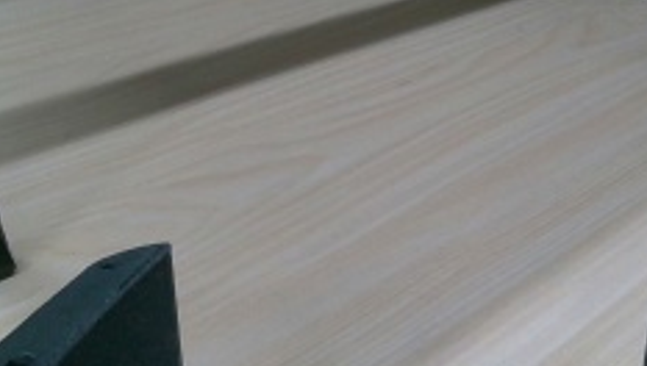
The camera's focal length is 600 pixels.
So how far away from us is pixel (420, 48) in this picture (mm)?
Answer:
Approx. 380 millimeters
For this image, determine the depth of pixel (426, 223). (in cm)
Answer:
Approx. 26.3 centimeters
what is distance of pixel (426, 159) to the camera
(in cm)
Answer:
Approx. 29.7 centimeters
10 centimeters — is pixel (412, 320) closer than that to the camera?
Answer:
No
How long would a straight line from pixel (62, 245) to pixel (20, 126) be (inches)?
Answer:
Approx. 3.6 inches
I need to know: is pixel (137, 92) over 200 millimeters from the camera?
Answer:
Yes
